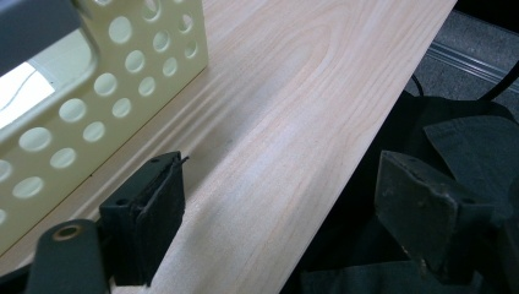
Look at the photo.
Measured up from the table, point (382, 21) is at 0 millimetres.
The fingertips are 16 millimetres off the table.
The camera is 120 millimetres above the table.
